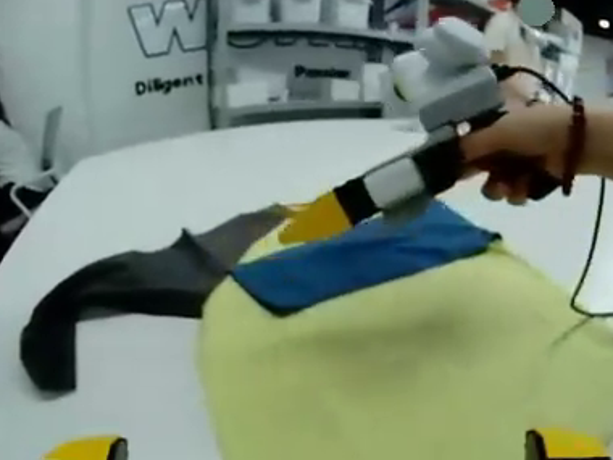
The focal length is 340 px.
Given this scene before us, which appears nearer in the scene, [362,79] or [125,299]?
[125,299]

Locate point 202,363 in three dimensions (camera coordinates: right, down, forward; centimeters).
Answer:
(-7.6, 9.4, 22.5)

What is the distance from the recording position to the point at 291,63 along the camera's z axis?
263.1 cm

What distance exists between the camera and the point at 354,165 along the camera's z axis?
2.162 feet

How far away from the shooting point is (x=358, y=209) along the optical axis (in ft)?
0.748

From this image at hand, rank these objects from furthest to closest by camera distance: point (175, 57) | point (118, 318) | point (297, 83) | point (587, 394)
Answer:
point (297, 83), point (175, 57), point (118, 318), point (587, 394)

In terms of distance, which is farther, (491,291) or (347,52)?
(347,52)

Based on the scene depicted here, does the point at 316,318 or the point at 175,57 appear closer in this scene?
the point at 316,318

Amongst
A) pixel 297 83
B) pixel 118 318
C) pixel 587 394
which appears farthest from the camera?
pixel 297 83

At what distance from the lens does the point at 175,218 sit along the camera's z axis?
0.451 metres

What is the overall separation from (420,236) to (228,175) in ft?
1.235

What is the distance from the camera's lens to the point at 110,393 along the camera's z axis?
19.6 cm

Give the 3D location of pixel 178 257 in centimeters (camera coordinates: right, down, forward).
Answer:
(-13.8, 2.6, 34.9)

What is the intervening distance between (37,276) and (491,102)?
0.500 meters

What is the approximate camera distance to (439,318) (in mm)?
265

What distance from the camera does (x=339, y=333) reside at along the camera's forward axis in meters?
0.253

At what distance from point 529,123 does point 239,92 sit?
206.5 cm

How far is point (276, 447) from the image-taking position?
16.7cm

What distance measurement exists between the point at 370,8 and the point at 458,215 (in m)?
3.017

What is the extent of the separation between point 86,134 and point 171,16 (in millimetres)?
1062

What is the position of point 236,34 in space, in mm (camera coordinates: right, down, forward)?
(-556, -1552, 2350)

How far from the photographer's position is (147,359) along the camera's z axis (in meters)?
0.228

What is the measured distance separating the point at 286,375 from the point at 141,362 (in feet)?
0.372
